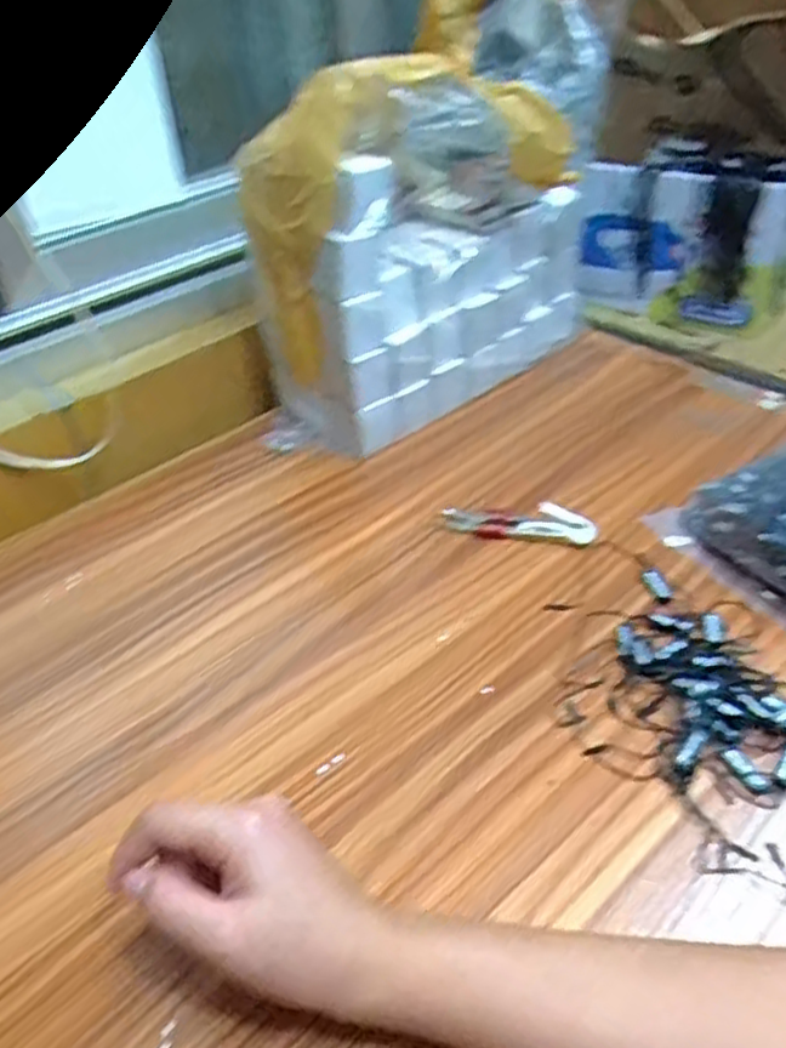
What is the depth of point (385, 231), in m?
0.606
